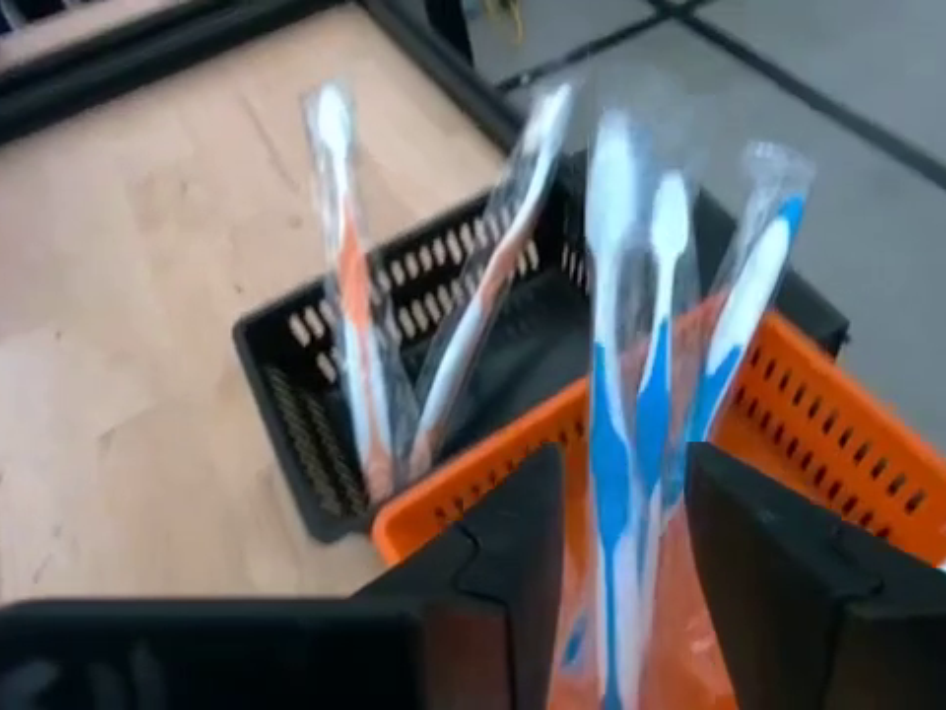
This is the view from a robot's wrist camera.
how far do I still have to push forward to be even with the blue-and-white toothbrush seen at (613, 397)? 3.7 in
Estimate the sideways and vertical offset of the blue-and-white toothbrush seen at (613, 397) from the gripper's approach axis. 0.3 in right, then 1.1 in down
